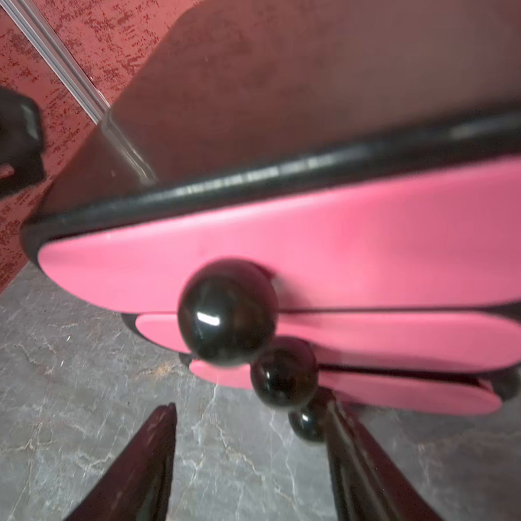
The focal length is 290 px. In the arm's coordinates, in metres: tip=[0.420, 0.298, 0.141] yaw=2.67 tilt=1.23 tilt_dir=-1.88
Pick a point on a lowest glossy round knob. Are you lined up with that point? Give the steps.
Lowest glossy round knob: pixel (307, 423)
Going straight down, the gripper lands at: (329, 475)
Error right in the picture ≈ 0.000 m
Error up in the picture ≈ 0.017 m
Picture right, in the arm's axes = (cos(yaw), sin(yaw)) = (cos(2.67), sin(2.67)) = (-0.891, 0.454)
Picture up, in the arm's axes = (-sin(yaw), cos(yaw)) = (-0.454, -0.891)
Move = error right × picture right + error up × picture up = 0.000 × (-0.891, 0.454) + 0.017 × (-0.454, -0.891) = (-0.008, -0.015) m
Target = tip + move = (0.420, 0.298) + (-0.008, -0.015) = (0.412, 0.283) m
Distance to move = √((-0.008)² + (-0.015)²) = 0.017 m
Lined up (within 0.02 m)? 0.017 < 0.02, so yes
